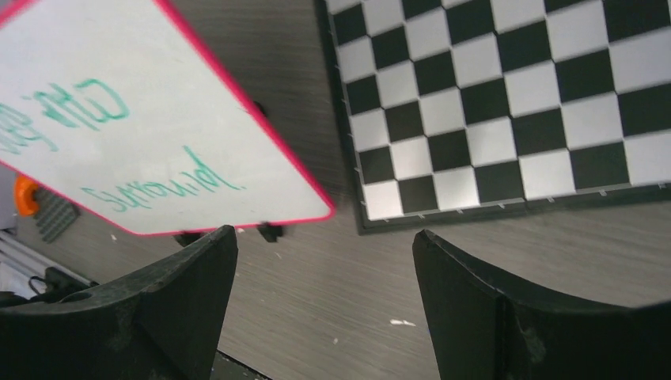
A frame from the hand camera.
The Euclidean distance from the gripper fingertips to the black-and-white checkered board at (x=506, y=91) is 9.0 inches.
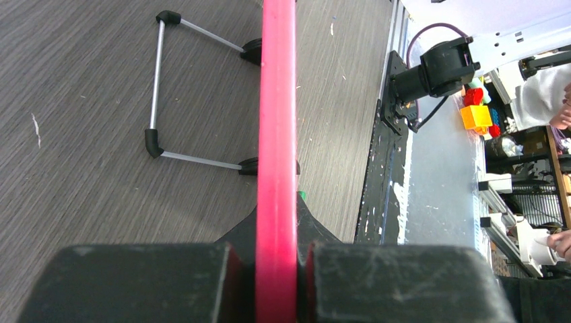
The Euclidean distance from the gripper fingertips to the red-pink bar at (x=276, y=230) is 4.0 inches.
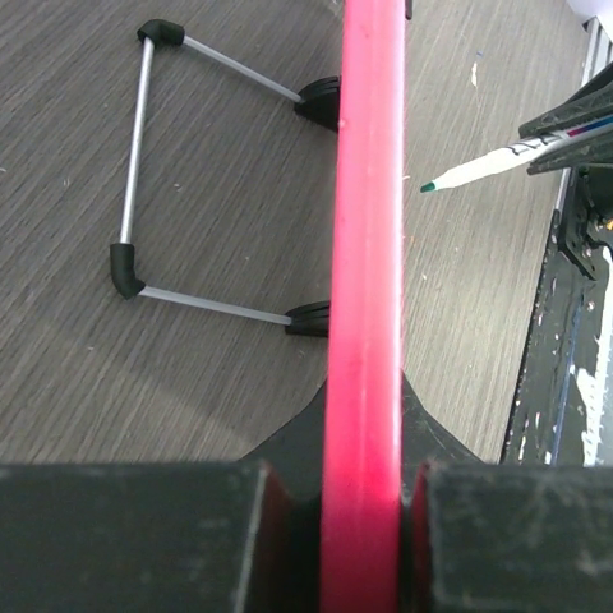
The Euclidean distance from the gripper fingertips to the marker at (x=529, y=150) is 6.1 inches.
